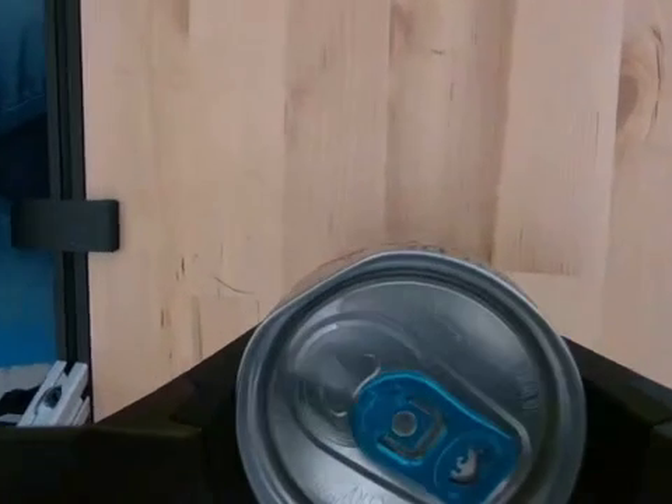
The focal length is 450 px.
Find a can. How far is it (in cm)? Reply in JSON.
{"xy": [412, 399], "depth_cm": 7.1}
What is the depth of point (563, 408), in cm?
7.1
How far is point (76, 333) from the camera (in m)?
0.216
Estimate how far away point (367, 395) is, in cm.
7.1
